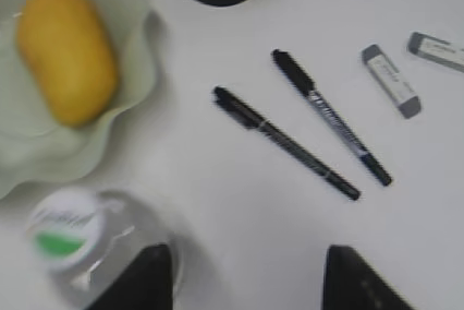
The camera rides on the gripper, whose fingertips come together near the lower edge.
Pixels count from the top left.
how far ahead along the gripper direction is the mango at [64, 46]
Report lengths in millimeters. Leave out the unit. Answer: 281
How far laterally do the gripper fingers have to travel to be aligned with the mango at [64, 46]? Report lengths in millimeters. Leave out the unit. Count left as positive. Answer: +126
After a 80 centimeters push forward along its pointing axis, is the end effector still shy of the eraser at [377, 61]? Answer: no
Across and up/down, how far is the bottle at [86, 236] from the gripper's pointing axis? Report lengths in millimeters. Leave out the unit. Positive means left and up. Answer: [+63, -38]
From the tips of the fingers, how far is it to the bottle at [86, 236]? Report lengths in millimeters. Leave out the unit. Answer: 116
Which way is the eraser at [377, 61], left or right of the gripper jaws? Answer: right
